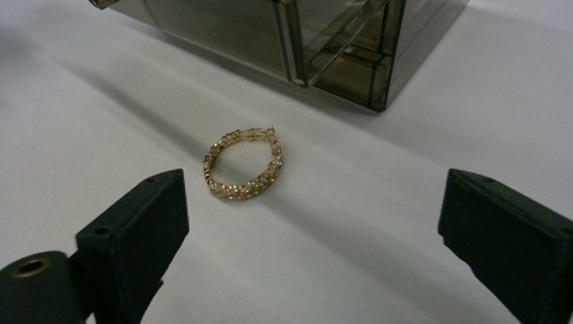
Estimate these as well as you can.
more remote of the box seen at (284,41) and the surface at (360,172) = The surface at (360,172)
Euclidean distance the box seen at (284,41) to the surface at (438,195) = 10.5 cm
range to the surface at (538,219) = 6.1 cm
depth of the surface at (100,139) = 19.4 cm
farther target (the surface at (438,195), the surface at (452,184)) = The surface at (438,195)
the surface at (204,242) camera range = 14.2 cm
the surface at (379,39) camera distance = 13.7 cm
